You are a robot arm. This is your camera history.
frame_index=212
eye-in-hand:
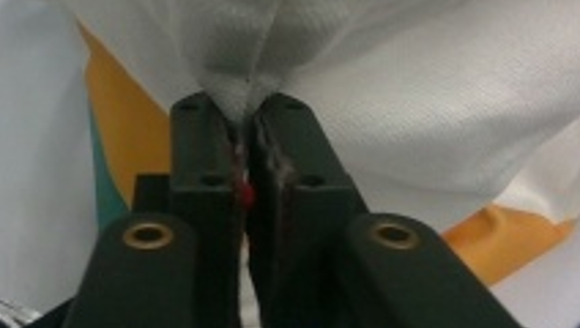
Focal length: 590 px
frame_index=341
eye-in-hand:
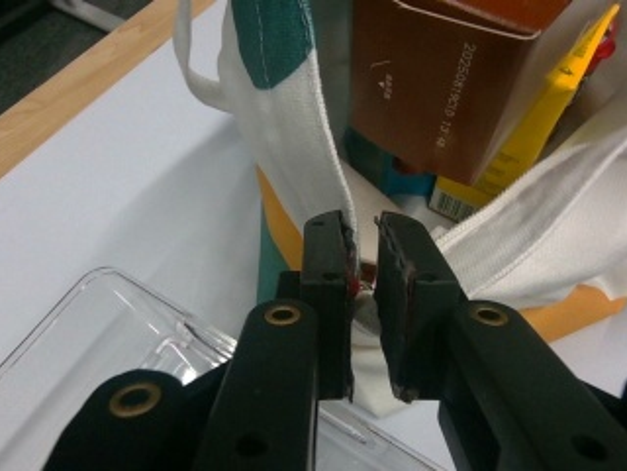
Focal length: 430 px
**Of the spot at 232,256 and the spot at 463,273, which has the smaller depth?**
The spot at 463,273

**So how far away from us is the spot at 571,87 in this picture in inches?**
6.1 in

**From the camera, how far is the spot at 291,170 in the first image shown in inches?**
3.3 in

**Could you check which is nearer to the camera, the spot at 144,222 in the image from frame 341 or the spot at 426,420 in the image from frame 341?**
The spot at 426,420 in the image from frame 341

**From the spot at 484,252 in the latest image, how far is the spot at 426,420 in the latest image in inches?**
4.3 in

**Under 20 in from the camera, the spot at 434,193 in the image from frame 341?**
Yes

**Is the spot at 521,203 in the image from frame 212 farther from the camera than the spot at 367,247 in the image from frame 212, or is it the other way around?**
The spot at 521,203 in the image from frame 212

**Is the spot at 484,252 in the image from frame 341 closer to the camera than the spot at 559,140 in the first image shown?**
Yes

